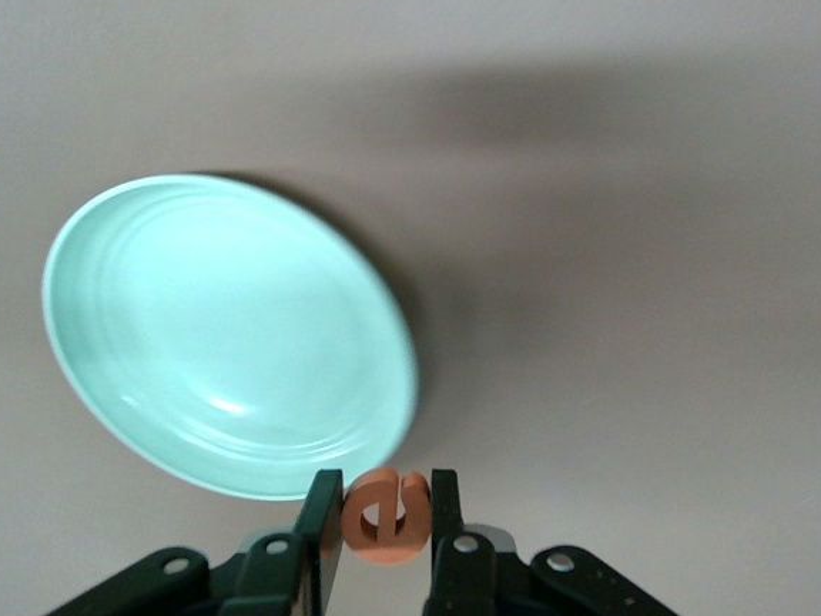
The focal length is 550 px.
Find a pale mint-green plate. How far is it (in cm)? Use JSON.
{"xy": [223, 328], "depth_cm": 30.3}
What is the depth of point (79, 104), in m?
0.260
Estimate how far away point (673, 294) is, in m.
0.258
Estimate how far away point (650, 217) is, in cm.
24.3
